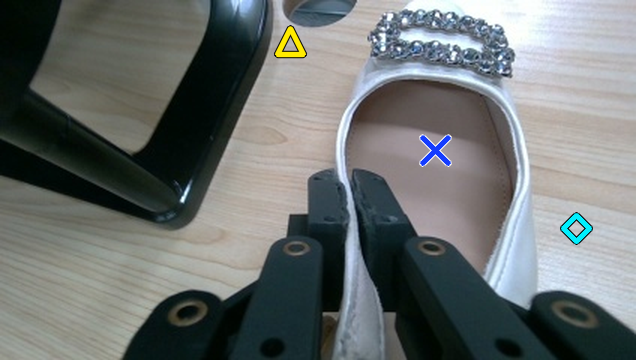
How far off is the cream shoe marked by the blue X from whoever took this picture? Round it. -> 6 inches
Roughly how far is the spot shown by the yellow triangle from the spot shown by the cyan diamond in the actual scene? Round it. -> 7 inches
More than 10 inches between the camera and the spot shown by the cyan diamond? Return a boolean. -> false
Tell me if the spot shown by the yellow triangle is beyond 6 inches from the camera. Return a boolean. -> true
